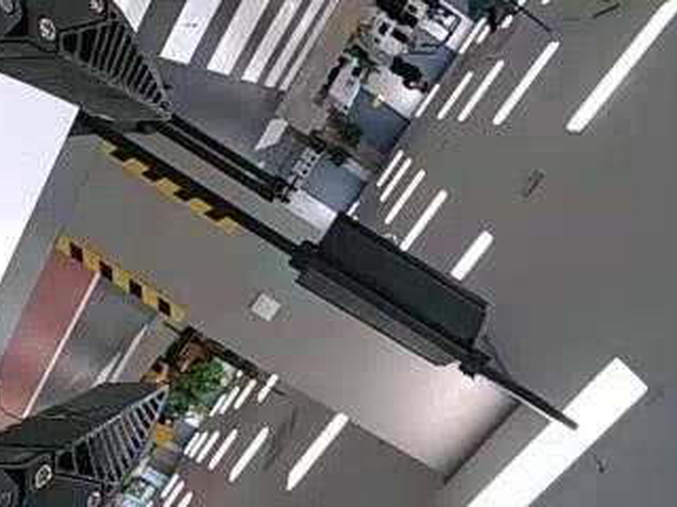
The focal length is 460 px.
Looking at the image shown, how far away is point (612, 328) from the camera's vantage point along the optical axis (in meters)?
2.339

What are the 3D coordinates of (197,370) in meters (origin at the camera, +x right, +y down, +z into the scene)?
(-2.767, 2.310, 8.977)

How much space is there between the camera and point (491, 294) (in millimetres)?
3646

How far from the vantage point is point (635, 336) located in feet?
7.142

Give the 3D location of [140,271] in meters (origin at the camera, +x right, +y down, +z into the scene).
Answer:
(-1.033, 0.094, 2.379)

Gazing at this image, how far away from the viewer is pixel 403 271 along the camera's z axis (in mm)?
1742

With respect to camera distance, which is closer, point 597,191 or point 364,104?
point 597,191

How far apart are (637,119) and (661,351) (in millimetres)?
1923

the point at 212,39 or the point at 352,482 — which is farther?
the point at 352,482

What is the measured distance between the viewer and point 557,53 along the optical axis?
550.3 cm

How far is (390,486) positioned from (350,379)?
127.0 centimetres

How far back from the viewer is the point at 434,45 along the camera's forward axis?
10.079 m

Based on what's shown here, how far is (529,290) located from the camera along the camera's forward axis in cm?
321.8

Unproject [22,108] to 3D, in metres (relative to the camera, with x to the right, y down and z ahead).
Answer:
(-0.297, -0.136, 0.423)

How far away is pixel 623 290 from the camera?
242.0 centimetres

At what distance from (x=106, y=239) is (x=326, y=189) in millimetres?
9297

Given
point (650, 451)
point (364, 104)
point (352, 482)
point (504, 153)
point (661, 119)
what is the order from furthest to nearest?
1. point (364, 104)
2. point (504, 153)
3. point (352, 482)
4. point (661, 119)
5. point (650, 451)

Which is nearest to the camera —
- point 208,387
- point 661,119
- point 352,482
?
point 661,119

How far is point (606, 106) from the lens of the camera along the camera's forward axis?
368.9cm

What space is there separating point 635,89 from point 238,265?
10.621ft

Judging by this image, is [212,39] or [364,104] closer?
[212,39]

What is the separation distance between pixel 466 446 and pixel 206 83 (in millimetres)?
2791

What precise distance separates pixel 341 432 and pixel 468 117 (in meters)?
5.603
